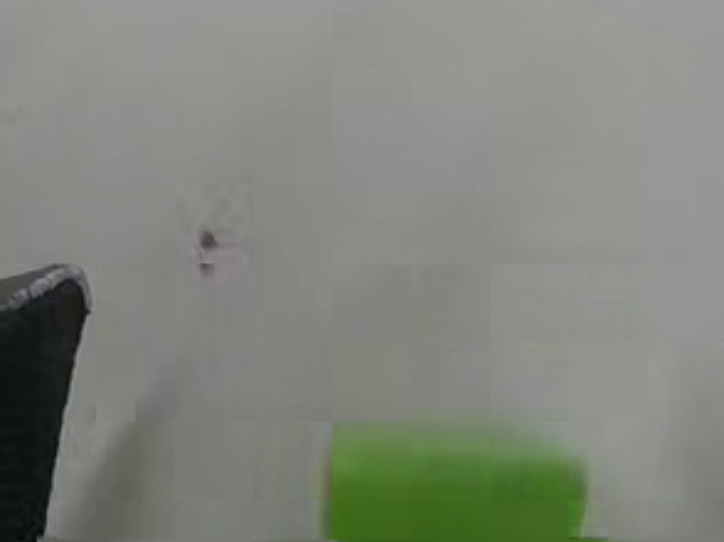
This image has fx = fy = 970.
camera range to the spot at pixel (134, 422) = 12 cm
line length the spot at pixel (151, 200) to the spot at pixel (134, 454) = 5 cm
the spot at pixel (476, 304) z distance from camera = 13 cm
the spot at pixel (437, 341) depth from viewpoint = 13 cm
